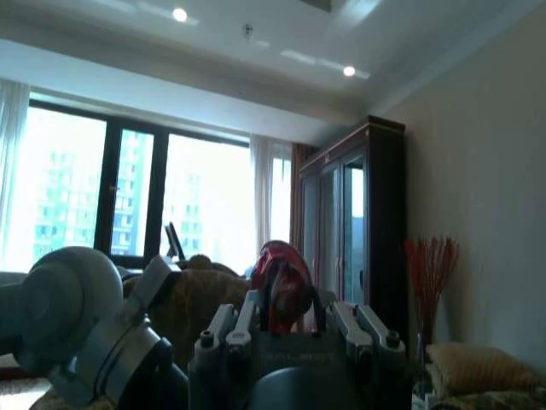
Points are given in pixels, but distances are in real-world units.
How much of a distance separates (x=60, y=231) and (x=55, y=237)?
8.4 centimetres

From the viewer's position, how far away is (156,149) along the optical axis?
3.72m

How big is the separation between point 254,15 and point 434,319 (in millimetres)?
2240

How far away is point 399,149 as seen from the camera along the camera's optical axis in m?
2.57

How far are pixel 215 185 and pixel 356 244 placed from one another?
213.5 cm

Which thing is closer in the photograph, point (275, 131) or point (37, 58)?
point (37, 58)

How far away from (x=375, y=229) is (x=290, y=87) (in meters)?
1.51

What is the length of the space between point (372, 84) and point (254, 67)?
4.110 feet

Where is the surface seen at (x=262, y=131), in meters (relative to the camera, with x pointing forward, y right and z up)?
(3.600, -0.166, 0.746)

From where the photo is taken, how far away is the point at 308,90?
3.12 m

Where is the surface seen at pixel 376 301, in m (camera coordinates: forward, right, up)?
(2.328, 0.855, -0.583)

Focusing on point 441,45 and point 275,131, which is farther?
point 275,131

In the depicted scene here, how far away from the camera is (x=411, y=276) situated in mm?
2124

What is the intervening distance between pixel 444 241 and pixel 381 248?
0.47 m

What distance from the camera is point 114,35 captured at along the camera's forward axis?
8.172 feet

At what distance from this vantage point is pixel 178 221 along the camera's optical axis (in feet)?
12.21

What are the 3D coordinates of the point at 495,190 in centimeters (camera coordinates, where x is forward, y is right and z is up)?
(183.9, 147.4, 9.3)

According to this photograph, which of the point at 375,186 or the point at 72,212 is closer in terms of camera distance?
the point at 375,186

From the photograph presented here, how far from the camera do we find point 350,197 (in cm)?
273.3

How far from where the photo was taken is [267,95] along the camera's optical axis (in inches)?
117.85

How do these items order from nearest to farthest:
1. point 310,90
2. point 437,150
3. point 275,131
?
point 437,150, point 310,90, point 275,131

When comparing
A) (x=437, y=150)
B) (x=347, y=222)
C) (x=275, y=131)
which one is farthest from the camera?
(x=275, y=131)

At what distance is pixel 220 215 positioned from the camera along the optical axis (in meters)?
3.90
